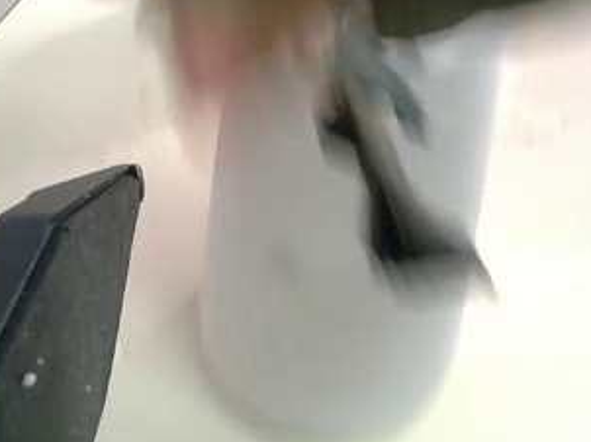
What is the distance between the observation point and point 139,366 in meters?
0.246

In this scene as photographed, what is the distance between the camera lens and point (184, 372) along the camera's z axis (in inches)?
9.65

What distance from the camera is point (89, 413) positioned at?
0.087m

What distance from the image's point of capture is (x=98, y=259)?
0.291 ft

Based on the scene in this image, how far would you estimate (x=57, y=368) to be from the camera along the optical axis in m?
0.076

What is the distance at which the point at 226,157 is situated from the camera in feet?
0.552

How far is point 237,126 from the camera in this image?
0.509 ft

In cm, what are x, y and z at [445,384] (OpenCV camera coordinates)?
(4.7, 5.1, 24.6)

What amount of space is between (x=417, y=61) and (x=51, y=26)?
279mm

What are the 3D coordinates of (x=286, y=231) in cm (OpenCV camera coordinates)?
(-0.2, 0.2, 16.9)

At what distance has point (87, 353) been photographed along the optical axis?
85mm

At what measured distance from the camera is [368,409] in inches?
8.63

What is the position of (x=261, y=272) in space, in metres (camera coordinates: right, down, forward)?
(-0.008, 0.012, 0.183)
